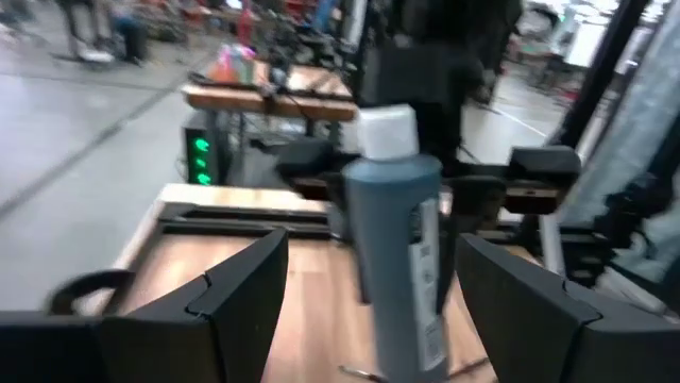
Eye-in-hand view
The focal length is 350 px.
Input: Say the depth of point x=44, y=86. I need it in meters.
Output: 3.68m.
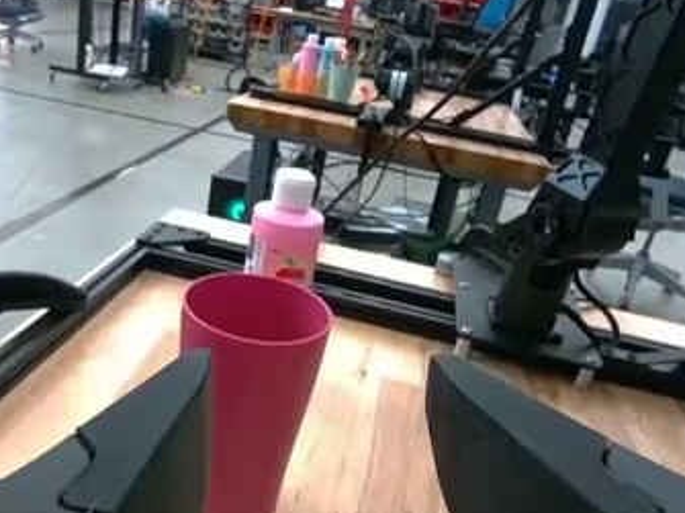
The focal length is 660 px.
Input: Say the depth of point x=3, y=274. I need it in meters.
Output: 0.47m.
